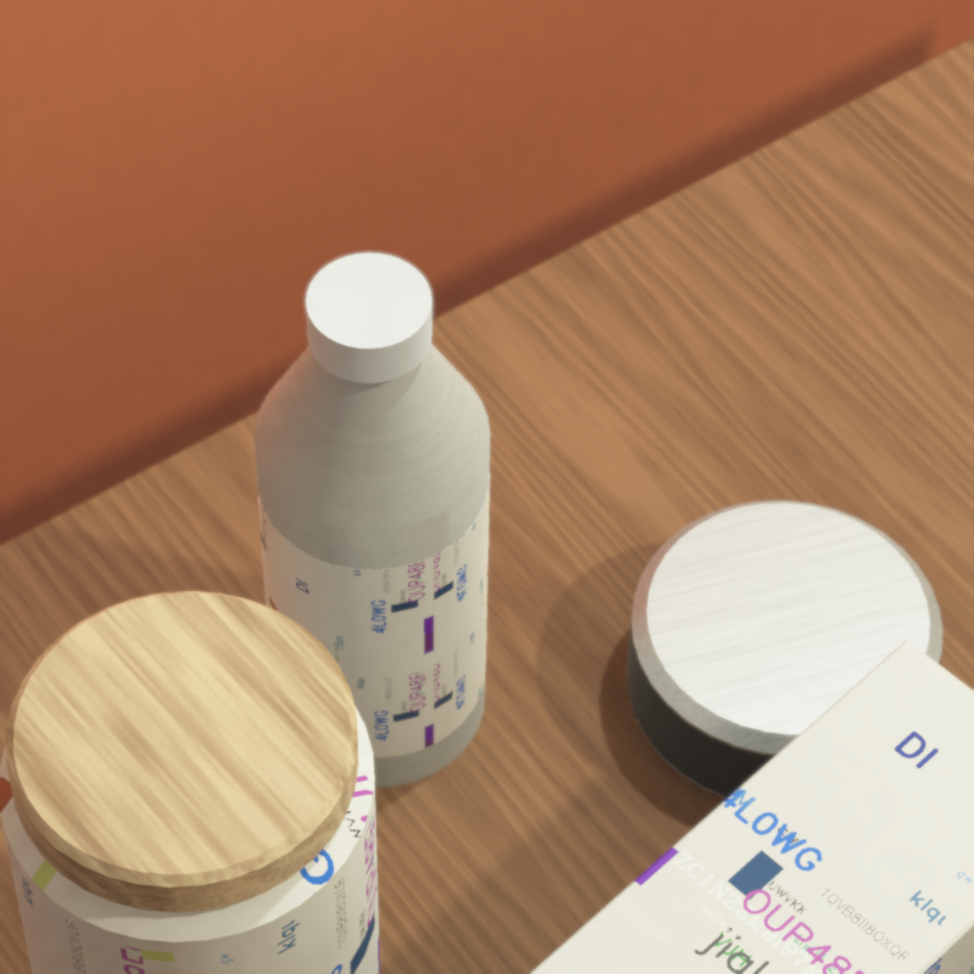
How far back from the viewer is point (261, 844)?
0.723 metres

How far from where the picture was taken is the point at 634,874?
0.887 metres

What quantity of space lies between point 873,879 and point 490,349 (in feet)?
0.885

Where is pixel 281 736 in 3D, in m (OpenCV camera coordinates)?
(-0.046, 0.056, 0.740)

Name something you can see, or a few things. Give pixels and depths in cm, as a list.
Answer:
- bottle (382, 511): 80.7 cm
- can (765, 631): 89.3 cm

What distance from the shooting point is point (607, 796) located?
2.958 feet

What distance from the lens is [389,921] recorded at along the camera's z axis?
87.7cm

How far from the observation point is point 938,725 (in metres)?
0.809

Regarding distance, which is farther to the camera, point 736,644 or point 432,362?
point 736,644

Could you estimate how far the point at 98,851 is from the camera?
72.1cm

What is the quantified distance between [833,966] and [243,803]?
0.479ft

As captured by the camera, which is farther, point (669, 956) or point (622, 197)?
point (622, 197)

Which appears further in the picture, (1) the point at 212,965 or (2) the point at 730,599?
(2) the point at 730,599

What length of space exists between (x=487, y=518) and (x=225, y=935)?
0.158 meters

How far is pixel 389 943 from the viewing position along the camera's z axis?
0.873 m

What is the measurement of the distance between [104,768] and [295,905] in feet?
0.172

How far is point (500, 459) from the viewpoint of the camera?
97.2cm

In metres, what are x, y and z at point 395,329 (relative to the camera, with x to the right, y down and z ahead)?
(-0.022, -0.037, 0.780)
